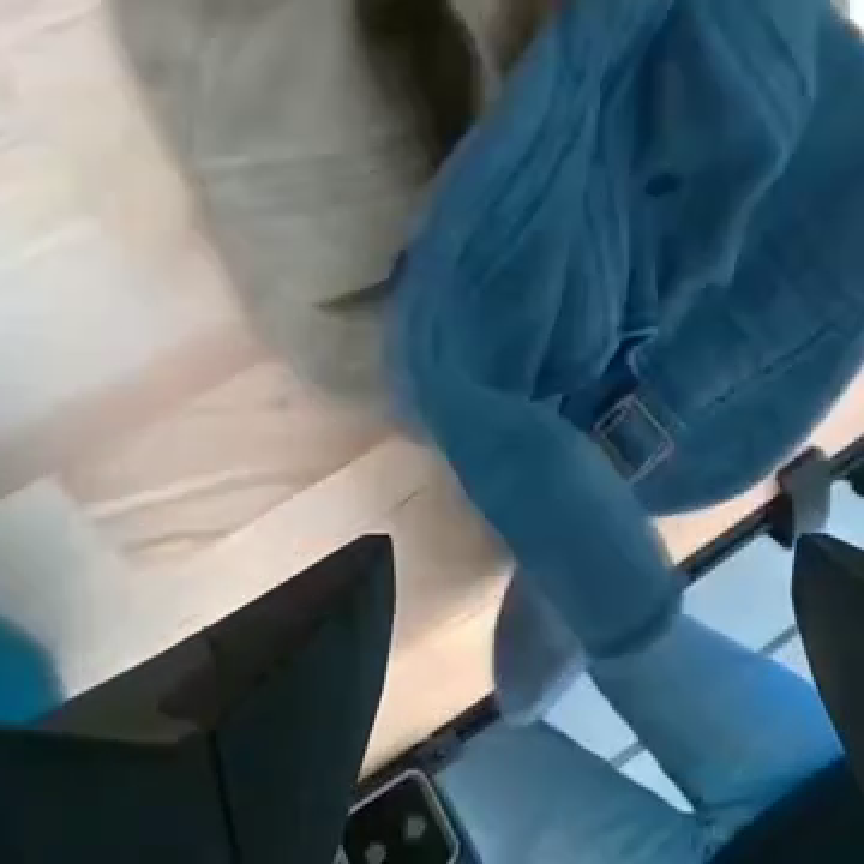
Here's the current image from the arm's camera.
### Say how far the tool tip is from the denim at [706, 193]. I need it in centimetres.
approx. 13.4 cm

